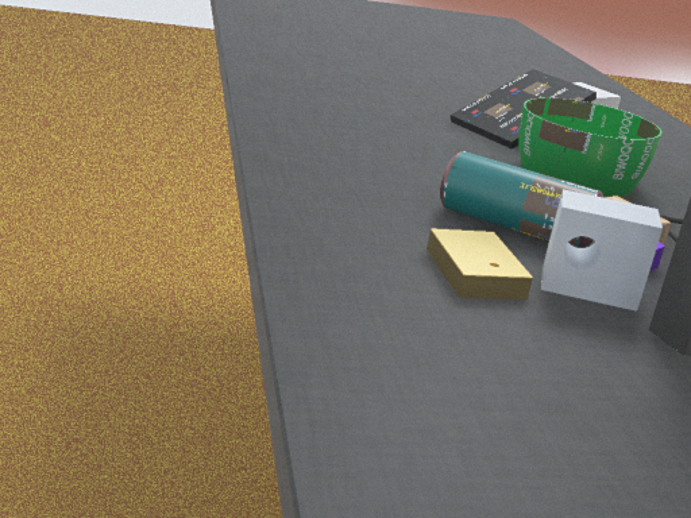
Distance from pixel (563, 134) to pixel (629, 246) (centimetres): 26 cm
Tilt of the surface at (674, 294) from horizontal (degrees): 90°
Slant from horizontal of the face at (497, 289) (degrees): 90°
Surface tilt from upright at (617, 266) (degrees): 0°
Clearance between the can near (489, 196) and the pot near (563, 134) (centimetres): 11 cm
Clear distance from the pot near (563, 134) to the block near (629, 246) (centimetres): 20 cm
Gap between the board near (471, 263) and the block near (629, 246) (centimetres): 2 cm
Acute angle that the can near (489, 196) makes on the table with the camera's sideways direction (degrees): 29°
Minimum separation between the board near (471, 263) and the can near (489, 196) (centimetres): 4 cm
